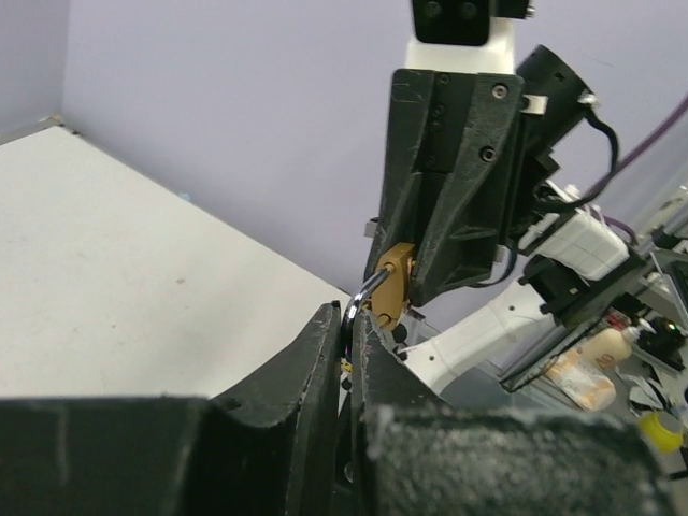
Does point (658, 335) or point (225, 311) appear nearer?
point (225, 311)

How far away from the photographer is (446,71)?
23.1 cm

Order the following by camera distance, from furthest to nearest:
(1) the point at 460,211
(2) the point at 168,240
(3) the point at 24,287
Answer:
(2) the point at 168,240 → (3) the point at 24,287 → (1) the point at 460,211

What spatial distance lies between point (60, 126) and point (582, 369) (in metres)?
1.164

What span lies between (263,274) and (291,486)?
79.4 centimetres

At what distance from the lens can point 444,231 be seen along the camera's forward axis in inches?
7.56

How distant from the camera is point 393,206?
8.14 inches

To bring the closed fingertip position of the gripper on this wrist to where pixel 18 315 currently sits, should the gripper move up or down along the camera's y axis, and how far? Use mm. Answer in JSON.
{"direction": "down", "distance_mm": 54}

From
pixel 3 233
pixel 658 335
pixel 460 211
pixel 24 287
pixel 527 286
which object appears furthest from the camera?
pixel 658 335

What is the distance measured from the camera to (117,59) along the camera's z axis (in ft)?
2.770

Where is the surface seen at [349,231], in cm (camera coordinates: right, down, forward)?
(1.2, -5.0, 88.4)

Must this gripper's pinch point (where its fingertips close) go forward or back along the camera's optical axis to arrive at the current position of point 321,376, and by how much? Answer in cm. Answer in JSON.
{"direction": "back", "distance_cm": 5.8}

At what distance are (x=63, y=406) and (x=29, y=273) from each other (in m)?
0.738

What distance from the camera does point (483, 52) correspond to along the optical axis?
0.237 metres

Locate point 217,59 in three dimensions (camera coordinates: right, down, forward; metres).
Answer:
(-0.211, -0.332, 0.790)

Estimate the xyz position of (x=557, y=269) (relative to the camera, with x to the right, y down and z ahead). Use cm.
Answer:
(25.4, 1.3, 54.1)

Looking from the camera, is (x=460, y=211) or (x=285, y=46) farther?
(x=285, y=46)

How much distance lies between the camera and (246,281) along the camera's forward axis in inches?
32.02

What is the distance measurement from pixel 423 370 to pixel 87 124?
805 mm

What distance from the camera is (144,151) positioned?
92.5 cm

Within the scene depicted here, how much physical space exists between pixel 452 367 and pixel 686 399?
1.641m

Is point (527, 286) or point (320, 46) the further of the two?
point (320, 46)

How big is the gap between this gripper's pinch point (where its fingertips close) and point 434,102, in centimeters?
13.2

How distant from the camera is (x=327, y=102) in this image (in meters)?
0.774

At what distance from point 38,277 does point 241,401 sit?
701 mm

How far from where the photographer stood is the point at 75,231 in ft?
2.403

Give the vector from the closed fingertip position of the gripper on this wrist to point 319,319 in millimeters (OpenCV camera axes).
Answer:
(-8, -2, -19)
